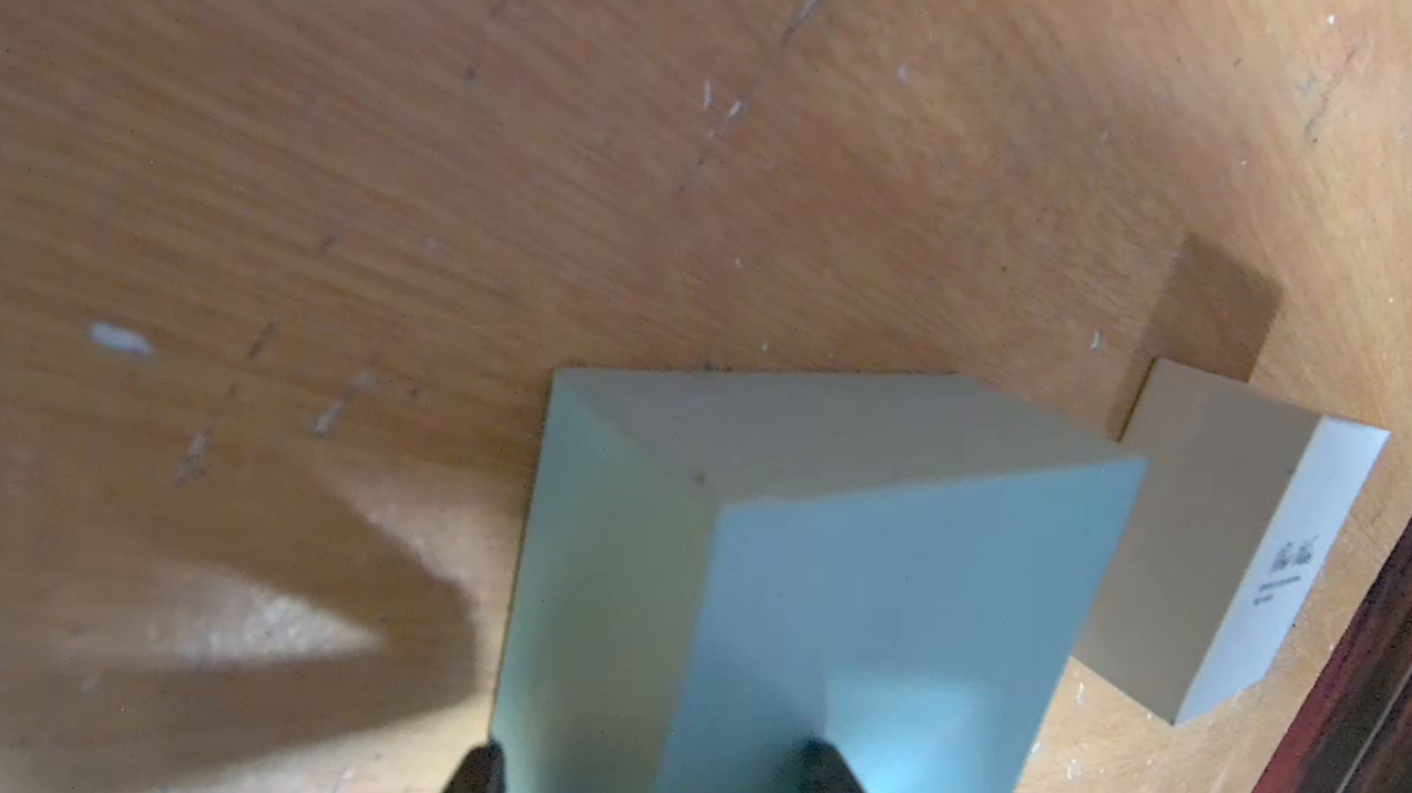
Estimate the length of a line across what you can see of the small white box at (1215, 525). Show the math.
Actual span: about 7.9 cm
Edges: (1139, 701), (1271, 400)
Span in the image = sqrt((1271 - 1139)^2 + (701 - 400)^2) = 329 px
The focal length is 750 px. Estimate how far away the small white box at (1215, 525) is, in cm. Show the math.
Distance from the camera = focal length * actual span / span in the image = 750 * 7.9 / 329 = 18.0 cm
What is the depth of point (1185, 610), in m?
0.19
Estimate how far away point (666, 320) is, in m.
0.10
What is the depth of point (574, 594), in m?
0.09
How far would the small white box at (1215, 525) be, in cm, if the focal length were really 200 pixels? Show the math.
Distance from the camera = focal length * actual span / span in the image = 200 * 7.9 / 329 = 4.8 cm
